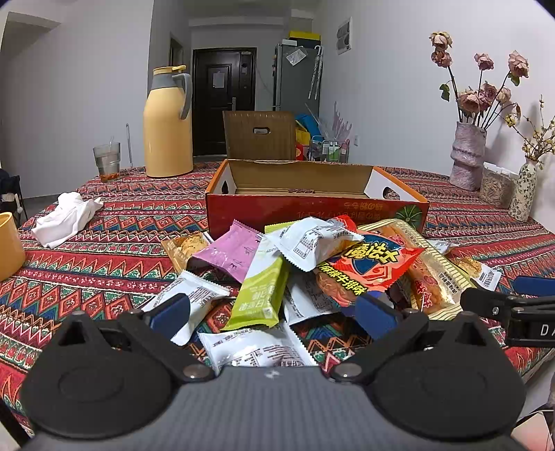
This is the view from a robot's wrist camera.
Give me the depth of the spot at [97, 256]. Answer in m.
about 0.30 meters
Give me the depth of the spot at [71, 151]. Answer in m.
about 2.32 meters
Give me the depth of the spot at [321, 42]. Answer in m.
about 2.58 meters
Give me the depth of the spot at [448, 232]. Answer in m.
about 0.41 meters
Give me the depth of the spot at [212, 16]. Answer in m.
about 3.25 meters
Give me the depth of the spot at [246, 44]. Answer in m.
about 3.82 meters
